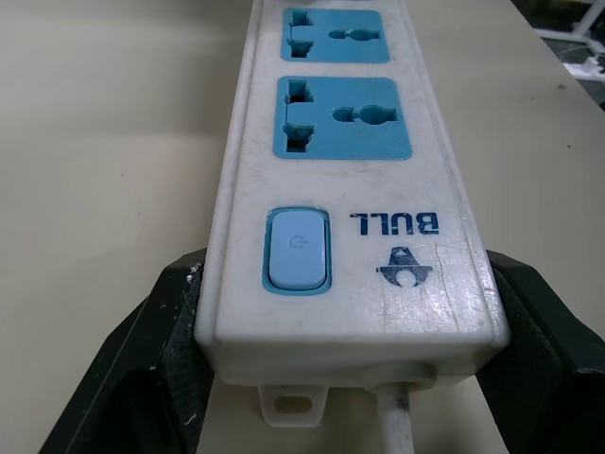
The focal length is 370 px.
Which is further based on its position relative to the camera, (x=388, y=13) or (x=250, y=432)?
(x=388, y=13)

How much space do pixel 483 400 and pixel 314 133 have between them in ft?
0.241

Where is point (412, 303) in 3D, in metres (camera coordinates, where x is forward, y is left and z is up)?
(0.068, -0.020, -0.014)

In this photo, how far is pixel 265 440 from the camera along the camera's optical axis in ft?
0.256

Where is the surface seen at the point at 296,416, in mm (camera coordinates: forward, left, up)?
(80, 1, -41)

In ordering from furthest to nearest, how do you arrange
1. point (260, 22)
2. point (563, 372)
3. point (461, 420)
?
1. point (260, 22)
2. point (461, 420)
3. point (563, 372)

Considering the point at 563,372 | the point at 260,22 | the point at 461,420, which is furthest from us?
the point at 260,22

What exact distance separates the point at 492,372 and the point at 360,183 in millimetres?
46

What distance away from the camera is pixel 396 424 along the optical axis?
67 millimetres

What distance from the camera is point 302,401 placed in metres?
0.080

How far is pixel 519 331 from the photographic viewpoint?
6.5cm

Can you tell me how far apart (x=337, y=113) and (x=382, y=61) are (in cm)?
2.7

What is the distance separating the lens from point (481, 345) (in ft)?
0.217

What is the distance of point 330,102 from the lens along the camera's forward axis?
0.327ft

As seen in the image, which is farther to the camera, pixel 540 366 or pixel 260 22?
pixel 260 22

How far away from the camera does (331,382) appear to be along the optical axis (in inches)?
2.87

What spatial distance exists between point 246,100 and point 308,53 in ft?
0.097

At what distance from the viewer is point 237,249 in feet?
0.238

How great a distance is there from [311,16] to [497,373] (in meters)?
0.115

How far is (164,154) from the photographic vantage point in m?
0.125

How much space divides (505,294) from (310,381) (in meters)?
0.040

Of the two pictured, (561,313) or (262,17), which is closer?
(561,313)

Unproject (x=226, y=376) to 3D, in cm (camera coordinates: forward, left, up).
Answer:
(7.3, 1.5, -2.9)
